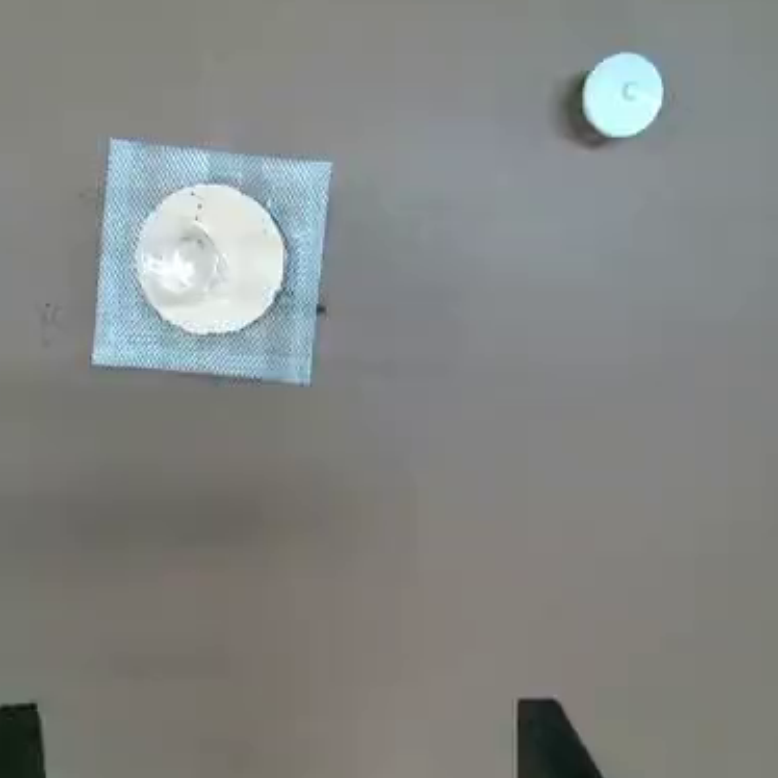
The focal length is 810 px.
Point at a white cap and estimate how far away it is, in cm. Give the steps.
Location: (623, 88)
Endpoints: (623, 53), (623, 136)
Span in the image = 136 - 53 = 83 px
Real span ≈ 5.1 cm
Depth = focal length · real span / span in the image = 810 · 5.1 / 83 = 49.8 cm
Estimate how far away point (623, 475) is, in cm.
60.0
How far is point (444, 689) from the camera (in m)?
0.631
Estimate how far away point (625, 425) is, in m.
0.593
